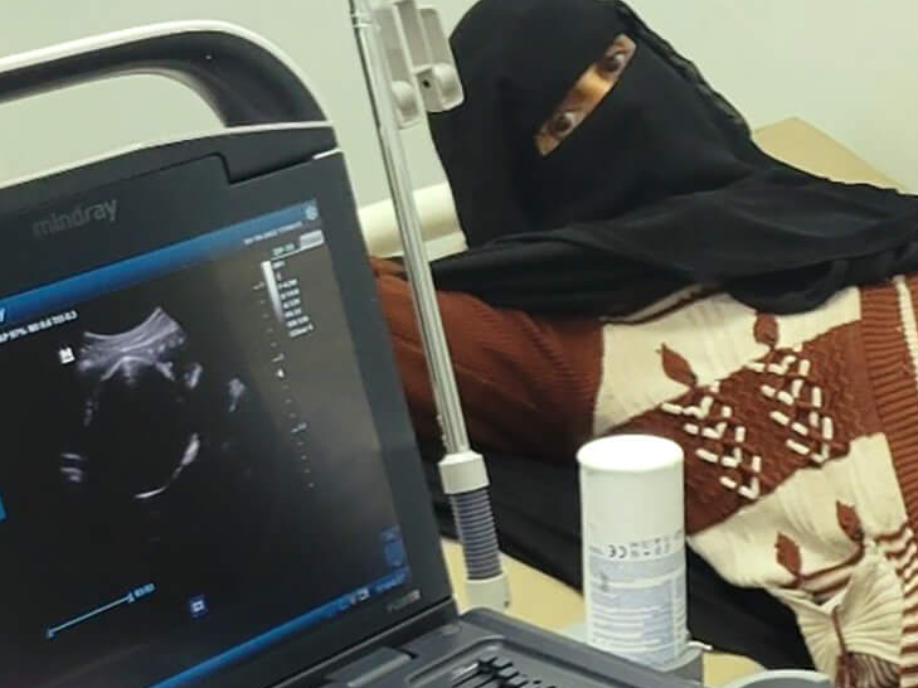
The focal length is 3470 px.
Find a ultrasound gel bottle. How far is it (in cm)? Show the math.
Location: (634, 548)
Opposite edges: (626, 435), (644, 664)
Size in the image = sqrt((644 - 626)^2 + (664 - 435)^2) = 230 px
True size ≈ 11.9 cm
Distance = focal length * true size / size in the image = 3470 * 11.9 / 230 = 179.5 cm
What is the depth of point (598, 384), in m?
2.536
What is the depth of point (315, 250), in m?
1.613
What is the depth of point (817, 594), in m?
2.448
